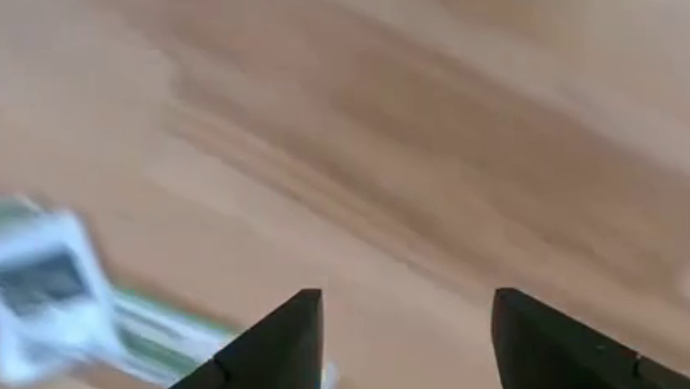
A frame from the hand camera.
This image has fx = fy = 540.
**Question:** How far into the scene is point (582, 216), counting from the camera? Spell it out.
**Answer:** seventeen centimetres

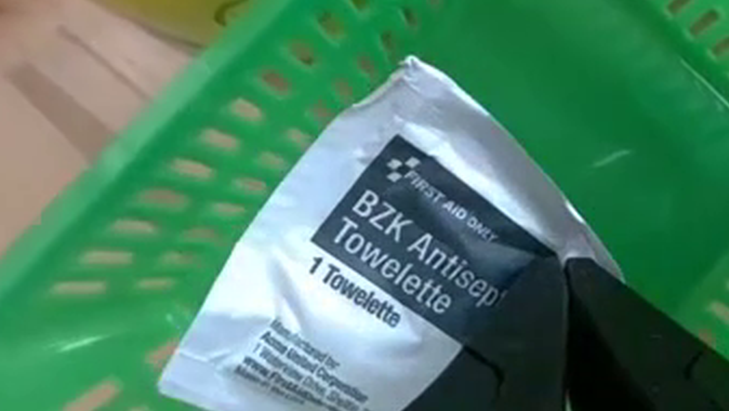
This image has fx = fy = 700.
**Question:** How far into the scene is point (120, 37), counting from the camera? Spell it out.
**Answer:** nineteen centimetres

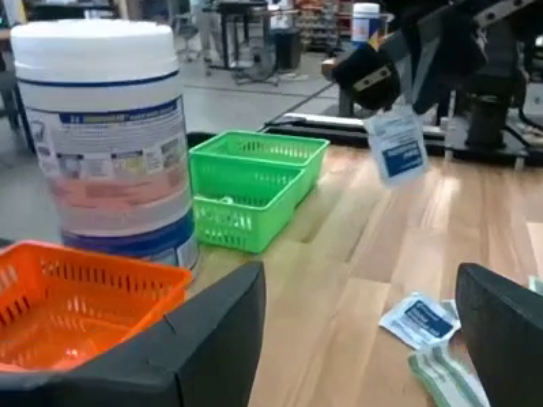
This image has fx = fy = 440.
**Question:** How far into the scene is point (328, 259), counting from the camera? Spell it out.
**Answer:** forty-four centimetres

